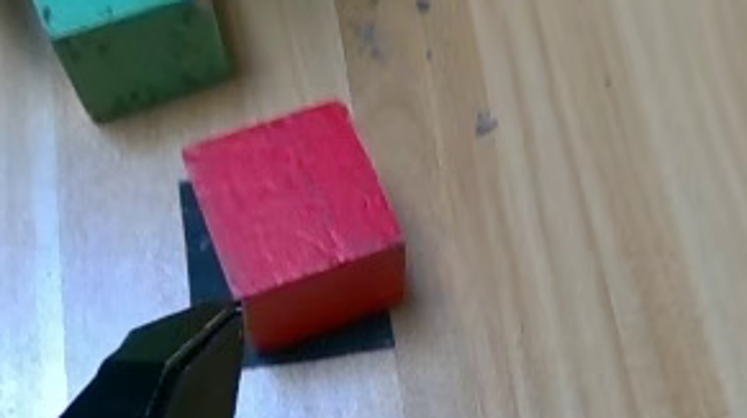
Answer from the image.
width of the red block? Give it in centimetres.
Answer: The true width of the red block is 4.0 cm.
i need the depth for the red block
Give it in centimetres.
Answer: The scene depth at the red block is 22.5 cm.
